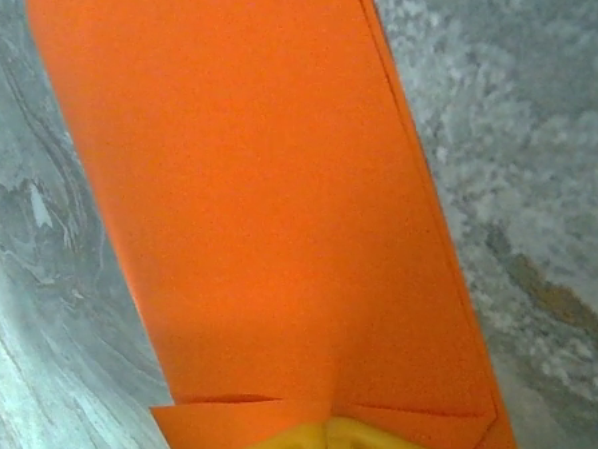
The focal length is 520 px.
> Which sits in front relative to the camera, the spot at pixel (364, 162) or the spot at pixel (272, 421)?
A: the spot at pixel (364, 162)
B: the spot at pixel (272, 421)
A
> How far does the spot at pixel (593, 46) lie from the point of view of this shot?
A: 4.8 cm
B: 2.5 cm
A
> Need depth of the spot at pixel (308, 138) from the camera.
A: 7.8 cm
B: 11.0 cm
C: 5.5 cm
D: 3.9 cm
A
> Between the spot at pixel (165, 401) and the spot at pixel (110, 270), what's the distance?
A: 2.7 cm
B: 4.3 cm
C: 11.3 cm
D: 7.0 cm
B
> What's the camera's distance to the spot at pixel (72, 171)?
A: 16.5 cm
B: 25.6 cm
A
